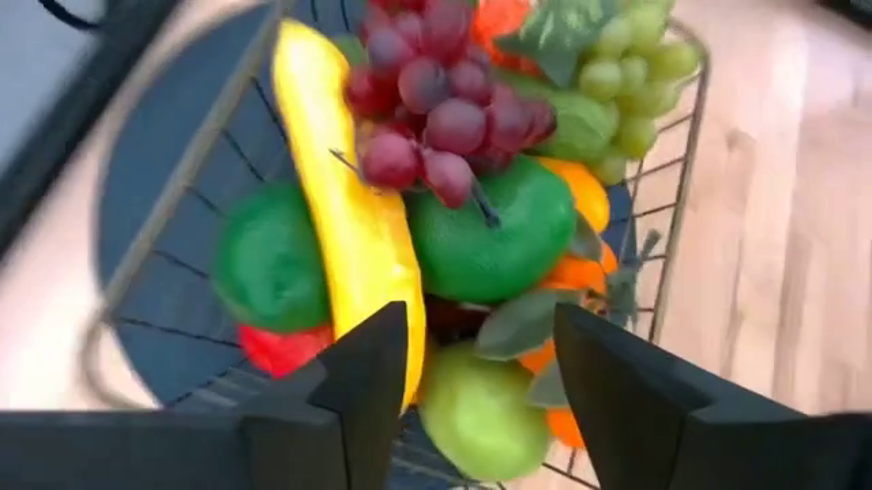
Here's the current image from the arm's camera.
If you push the yellow banana at (341, 204) sideways from its left side, as seen from the camera, does it move toward the gripper or away from the gripper? Answer: Toward the gripper.
Suppose the red grapes at (436, 108) stays put and the round green fruit at (266, 259) is blown away from it. Would the round green fruit at (266, 259) drift to the right in the photo? Answer: No.
